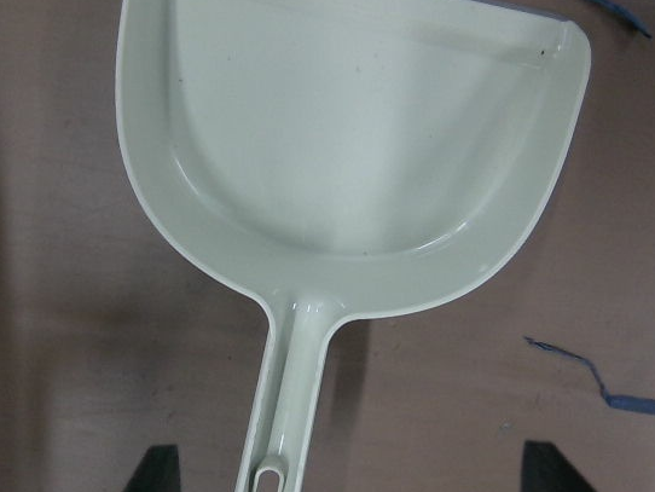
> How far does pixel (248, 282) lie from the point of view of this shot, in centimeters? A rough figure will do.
It's about 27 cm away.
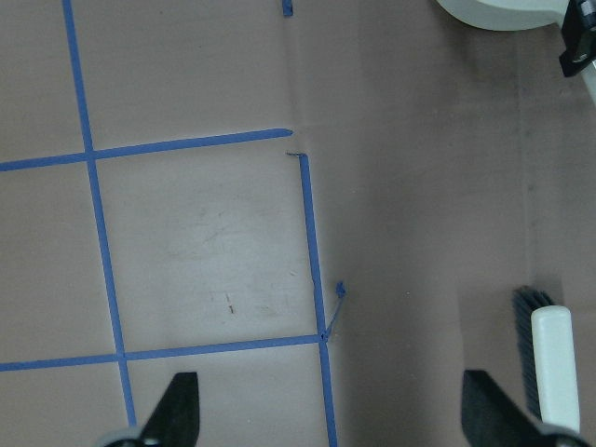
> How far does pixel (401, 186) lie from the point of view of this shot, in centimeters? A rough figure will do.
It's about 48 cm away.
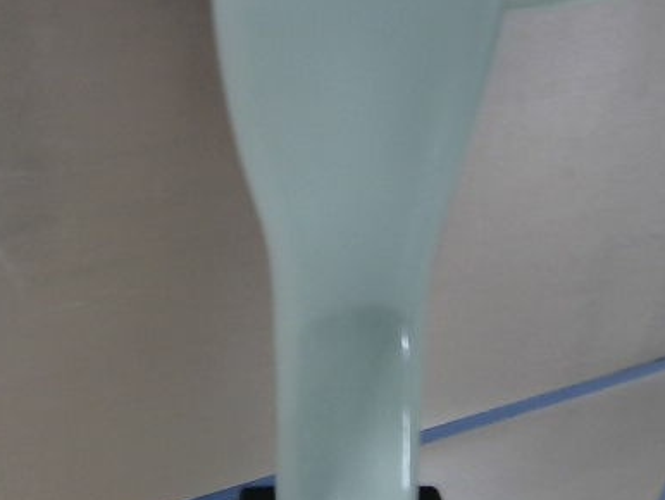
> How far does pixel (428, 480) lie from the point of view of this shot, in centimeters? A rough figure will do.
It's about 39 cm away.
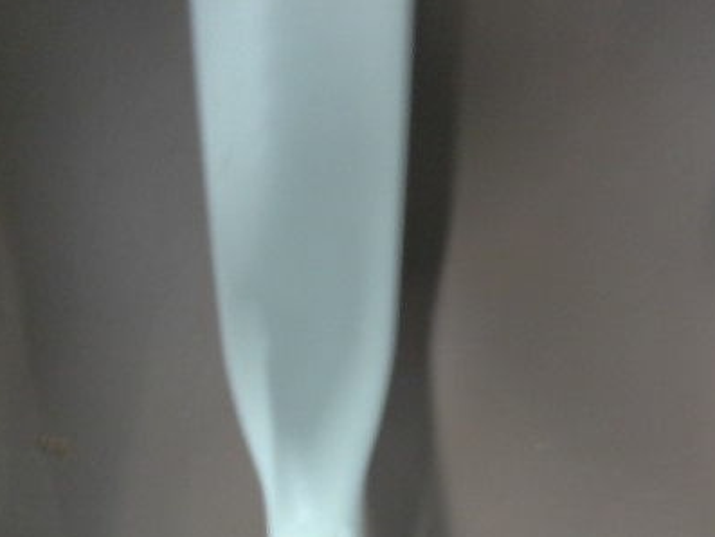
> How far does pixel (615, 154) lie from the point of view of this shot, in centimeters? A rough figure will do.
It's about 23 cm away.
